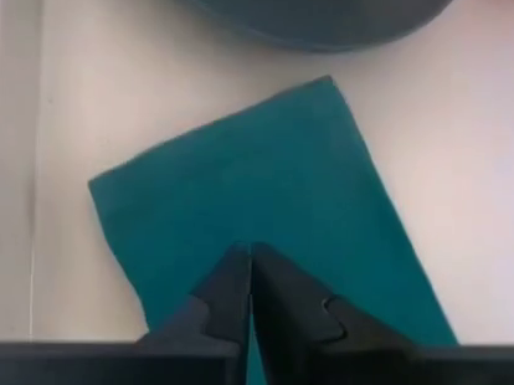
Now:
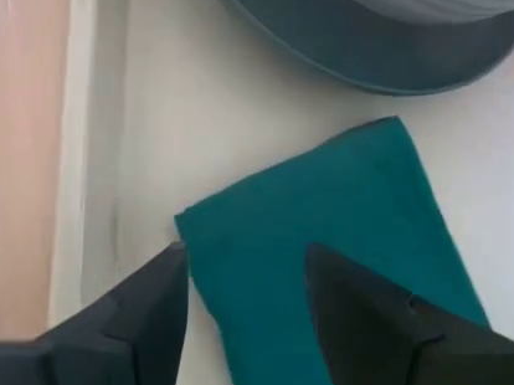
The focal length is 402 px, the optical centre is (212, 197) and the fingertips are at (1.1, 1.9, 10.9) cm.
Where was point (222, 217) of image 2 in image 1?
[140, 181]
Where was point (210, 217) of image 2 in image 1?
[128, 182]
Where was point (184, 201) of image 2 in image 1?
[102, 167]
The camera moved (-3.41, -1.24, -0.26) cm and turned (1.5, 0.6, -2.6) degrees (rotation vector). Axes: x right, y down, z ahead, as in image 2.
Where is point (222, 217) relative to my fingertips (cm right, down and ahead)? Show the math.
Match in image 1: (140, 181)
Lens distortion: small
Without the rotation = (140, 181) rotated by (-1.5, -0.6, 2.6) degrees = (136, 188)
Parallax in x = 136 − 222 = -86 px
Pixels from centre = 136 − 212 = -76 px
Depth = (focal length × move right − pixels from centre × move ahead) ÷ parallax = (402 × (-3.41) − (-76) × (-0.26)) ÷ (-86) = (-1370.82 − 19.76) ÷ (-86) = -1390.58 ÷ (-86) = 16.2 cm
Right of the camera = (x − centre x) × depth ÷ focal length = (222 − 212) × 16.2 ÷ 402 = 0.4 cm
Down from the camera = (y − centre y) × depth ÷ focal length = (217 − 197) × 16.2 ÷ 402 = 0.8 cm
From the fingertips = (right, down, depth) − fingertips = (0.4, 0.8, 16.2) − (1.1, 1.9, 10.9) = (-0.7, -1.1, 5.3) cm
If I closed now, would that point be between the fingertips? no
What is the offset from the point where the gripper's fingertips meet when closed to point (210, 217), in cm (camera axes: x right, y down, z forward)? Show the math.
Match in image 1: (128, 182)
Lens distortion: small
Without the rotation = (128, 182) rotated by (-1.5, -0.6, 2.6) degrees = (124, 189)
Parallax in x = 124 − 210 = -86 px
Pixels from centre = 124 − 212 = -88 px
Depth = (focal length × move right − pixels from centre × move ahead) ÷ parallax = (402 × (-3.41) − (-88) × (-0.26)) ÷ (-86) = (-1370.82 − 22.88) ÷ (-86) = -1393.7 ÷ (-86) = 16.2 cm
Right of the camera = (x − centre x) × depth ÷ focal length = (210 − 212) × 16.2 ÷ 402 = -0.1 cm
Down from the camera = (y − centre y) × depth ÷ focal length = (217 − 197) × 16.2 ÷ 402 = 0.8 cm
From the fingertips = (right, down, depth) − fingertips = (-0.1, 0.8, 16.2) − (1.1, 1.9, 10.9) = (-1.2, -1.1, 5.3) cm
If I closed now, would that point be between the fingertips? no
